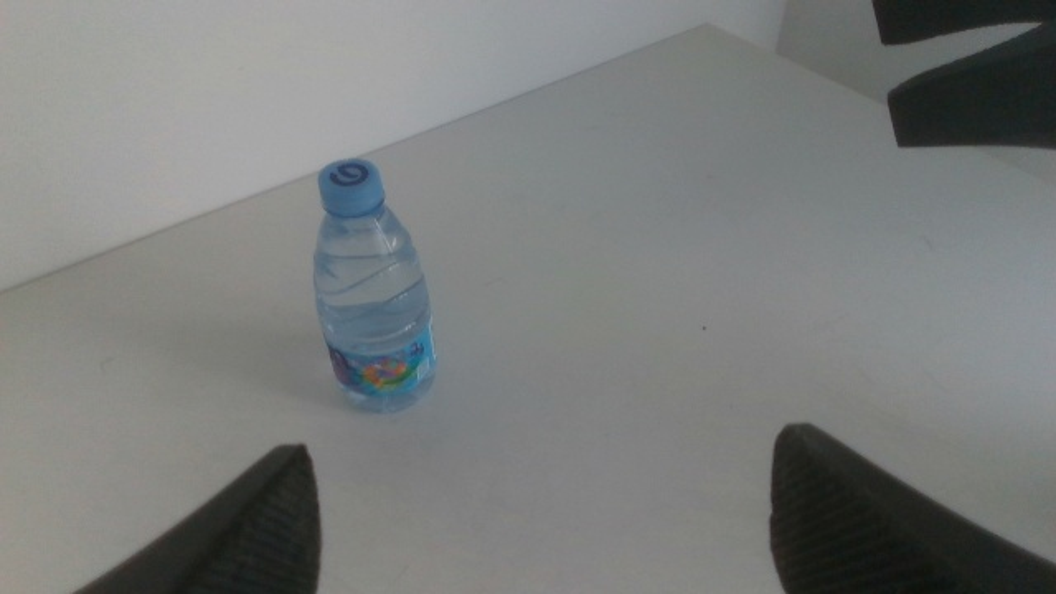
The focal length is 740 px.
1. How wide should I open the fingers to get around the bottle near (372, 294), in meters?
0.060 meters
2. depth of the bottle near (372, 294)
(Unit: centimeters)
41.5 centimeters
